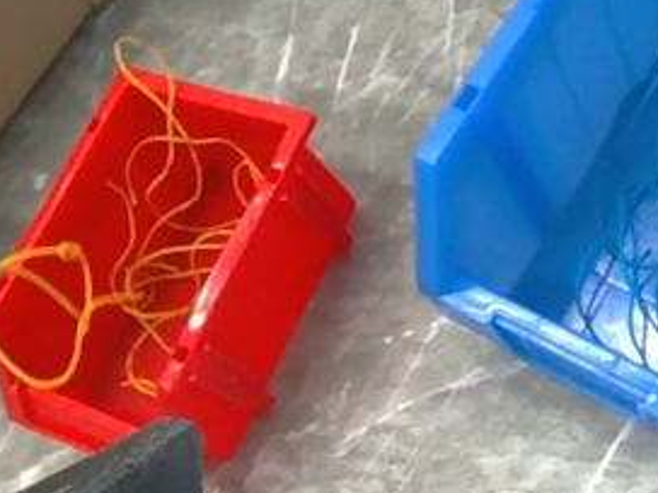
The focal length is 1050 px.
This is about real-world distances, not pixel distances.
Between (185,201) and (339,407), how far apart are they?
0.481ft

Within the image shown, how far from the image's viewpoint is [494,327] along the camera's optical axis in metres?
0.431

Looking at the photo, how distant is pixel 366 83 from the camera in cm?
58.6

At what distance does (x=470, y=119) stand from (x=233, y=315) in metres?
0.146

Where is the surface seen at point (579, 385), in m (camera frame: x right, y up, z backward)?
(0.106, -0.058, -0.430)

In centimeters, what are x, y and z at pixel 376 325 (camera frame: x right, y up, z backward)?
(2.5, -3.9, -51.8)

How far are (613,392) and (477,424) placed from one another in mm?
78

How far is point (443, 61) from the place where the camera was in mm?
570

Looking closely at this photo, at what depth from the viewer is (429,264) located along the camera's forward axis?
43.7 centimetres

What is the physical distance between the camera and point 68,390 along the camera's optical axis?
1.827ft

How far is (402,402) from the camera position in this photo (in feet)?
1.620

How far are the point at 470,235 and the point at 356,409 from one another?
4.42 inches

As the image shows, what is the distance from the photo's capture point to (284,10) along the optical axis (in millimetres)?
636

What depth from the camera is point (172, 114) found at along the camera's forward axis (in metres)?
0.550

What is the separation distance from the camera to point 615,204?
485 millimetres

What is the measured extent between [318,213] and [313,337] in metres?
0.065

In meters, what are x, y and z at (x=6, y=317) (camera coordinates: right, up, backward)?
(-0.147, -0.034, -0.523)

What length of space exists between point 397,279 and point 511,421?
0.098 metres
